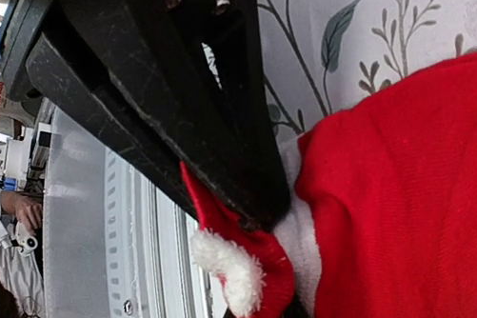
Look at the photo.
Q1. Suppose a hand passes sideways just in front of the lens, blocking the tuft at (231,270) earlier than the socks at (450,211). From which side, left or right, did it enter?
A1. left

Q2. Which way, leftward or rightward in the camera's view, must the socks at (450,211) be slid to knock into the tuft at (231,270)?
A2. leftward

